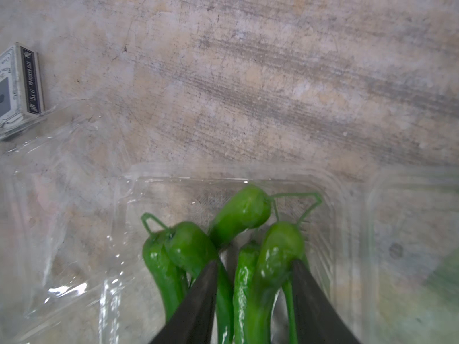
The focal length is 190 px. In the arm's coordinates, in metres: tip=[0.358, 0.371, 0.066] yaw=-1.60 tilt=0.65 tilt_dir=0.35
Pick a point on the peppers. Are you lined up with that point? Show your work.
Peppers: at (268, 261)
Spot straight below the gripper: (255, 273)
Error right in the image ≈ 0.007 m
Error up in the image ≈ 0.006 m
Image right, in the arm's axes = (cos(yaw), sin(yaw)) = (cos(-1.60), sin(-1.60)) = (-0.029, -1.000)
Image up, in the arm's axes = (-sin(yaw), cos(yaw)) = (1.000, -0.029)
Move = error right · image right + error up · image up = 0.007 · (-0.029, -1.000) + 0.006 · (1.000, -0.029) = (0.006, -0.007) m
Goal = tip + move = (0.358, 0.371) + (0.006, -0.007) = (0.364, 0.364) m
Distance to move = √(0.006² + (-0.007)²) = 0.009 m
Lined up (within 0.02 m)? 0.009 < 0.02, so yes
